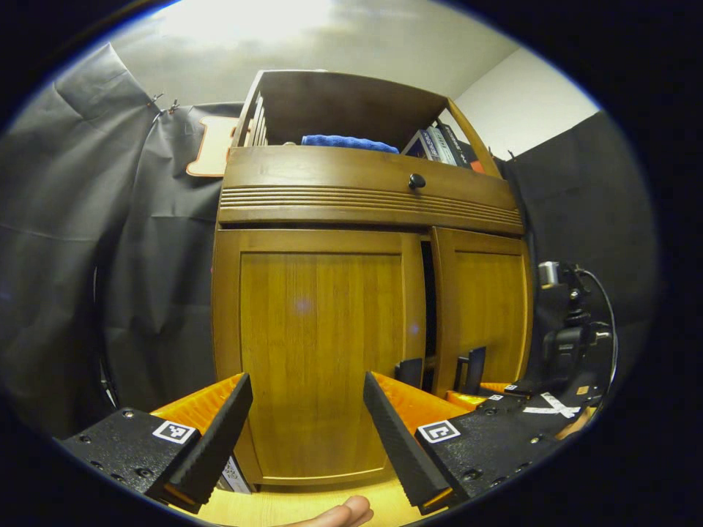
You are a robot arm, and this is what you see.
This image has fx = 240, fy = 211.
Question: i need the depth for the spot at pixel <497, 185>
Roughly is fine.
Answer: Approximately 40 centimetres.

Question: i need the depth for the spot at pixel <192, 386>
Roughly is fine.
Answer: Approximately 48 centimetres.

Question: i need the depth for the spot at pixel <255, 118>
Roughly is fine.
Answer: Approximately 44 centimetres.

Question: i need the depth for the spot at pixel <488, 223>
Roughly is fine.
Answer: Approximately 36 centimetres.

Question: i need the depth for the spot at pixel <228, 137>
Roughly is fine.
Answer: Approximately 62 centimetres.

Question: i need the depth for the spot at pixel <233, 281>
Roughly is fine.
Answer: Approximately 24 centimetres.

